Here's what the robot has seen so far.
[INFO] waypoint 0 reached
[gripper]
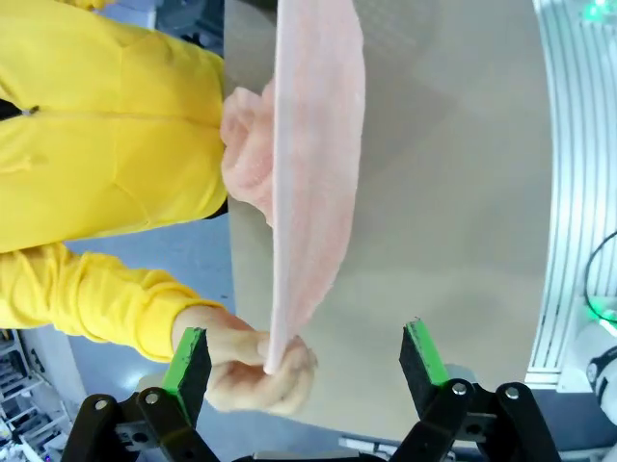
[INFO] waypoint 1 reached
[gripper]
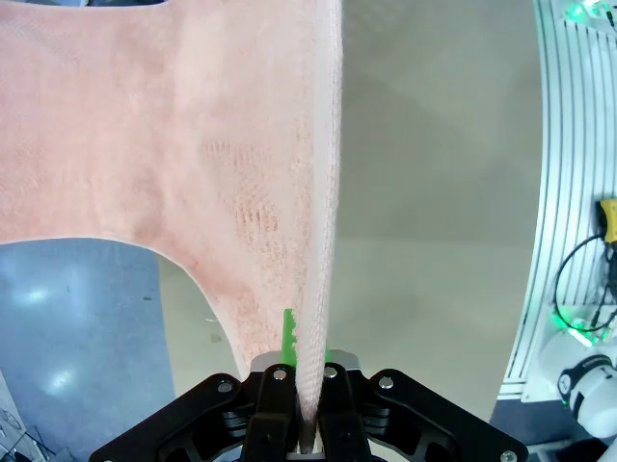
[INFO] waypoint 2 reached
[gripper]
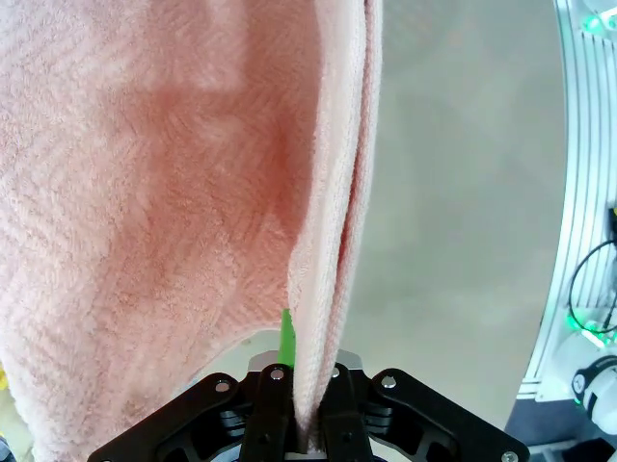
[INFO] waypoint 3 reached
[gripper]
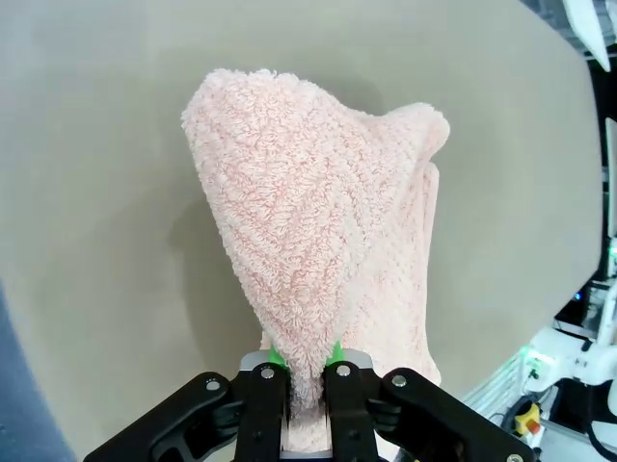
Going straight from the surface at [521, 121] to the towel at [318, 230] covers 458 millimetres.
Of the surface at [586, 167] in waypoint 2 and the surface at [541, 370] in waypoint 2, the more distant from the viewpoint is the surface at [541, 370] in waypoint 2.
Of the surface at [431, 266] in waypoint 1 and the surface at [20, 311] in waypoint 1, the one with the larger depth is the surface at [20, 311] in waypoint 1.
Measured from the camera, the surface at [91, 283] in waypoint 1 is 1678 millimetres away.
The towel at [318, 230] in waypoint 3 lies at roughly 120 millimetres from the camera.
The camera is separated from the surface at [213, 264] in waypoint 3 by 225 millimetres.
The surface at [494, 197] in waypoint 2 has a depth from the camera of 457 millimetres.
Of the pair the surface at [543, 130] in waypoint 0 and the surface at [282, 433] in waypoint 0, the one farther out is the surface at [282, 433] in waypoint 0.
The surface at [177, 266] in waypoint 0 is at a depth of 1954 millimetres.
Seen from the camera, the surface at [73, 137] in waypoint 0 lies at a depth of 383 millimetres.
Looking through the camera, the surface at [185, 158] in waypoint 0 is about 580 millimetres away.
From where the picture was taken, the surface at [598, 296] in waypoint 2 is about 576 millimetres away.
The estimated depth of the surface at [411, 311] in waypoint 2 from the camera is 513 millimetres.
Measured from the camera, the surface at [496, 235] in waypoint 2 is 467 millimetres away.
